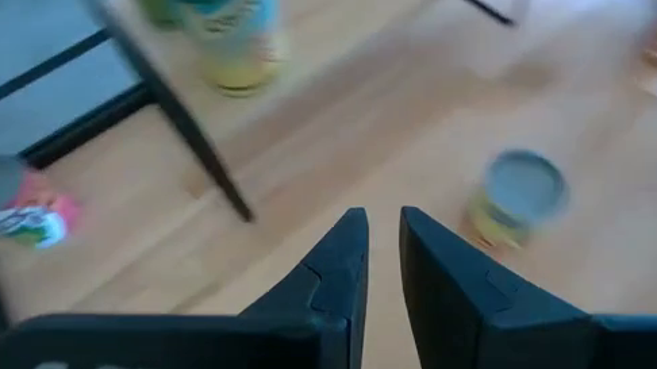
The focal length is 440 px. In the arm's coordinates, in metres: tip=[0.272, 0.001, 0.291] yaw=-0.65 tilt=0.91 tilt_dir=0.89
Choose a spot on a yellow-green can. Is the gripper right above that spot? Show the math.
Yellow-green can: pixel (521, 192)
Spot straight below the gripper: (340, 367)
Error right in the picture: about 0.145 m
Error up in the picture: about 0.119 m
Picture right, in the arm's axes = (cos(yaw), sin(yaw)) = (cos(-0.65), sin(-0.65)) = (0.796, -0.605)
Picture up, in the arm's axes = (-sin(yaw), cos(yaw)) = (0.605, 0.796)
Move = error right * picture right + error up * picture up = 0.145 * (0.796, -0.605) + 0.119 * (0.605, 0.796) = (0.187, 0.007) m
Target = tip + move = (0.272, 0.001) + (0.187, 0.007) = (0.459, 0.008) m
Length of the move = sqrt(0.187^2 + 0.007^2) = 0.187 m
Lined up (within 0.02 m)? 0.187 >= 0.02, so no
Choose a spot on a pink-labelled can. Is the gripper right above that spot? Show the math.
Pink-labelled can: pixel (2, 199)
Spot straight below the gripper: (340, 367)
Error right in the picture: about -0.298 m
Error up in the picture: about 0.125 m
Picture right, in the arm's axes = (cos(yaw), sin(yaw)) = (cos(-0.65), sin(-0.65)) = (0.796, -0.605)
Picture up, in the arm's axes = (-sin(yaw), cos(yaw)) = (0.605, 0.796)
Move = error right * picture right + error up * picture up = -0.298 * (0.796, -0.605) + 0.125 * (0.605, 0.796) = (-0.162, 0.280) m
Target = tip + move = (0.272, 0.001) + (-0.162, 0.280) = (0.110, 0.281) m
Length of the move = sqrt((-0.162)^2 + 0.280^2) = 0.323 m
Lined up (within 0.02 m)? 0.323 >= 0.02, so no
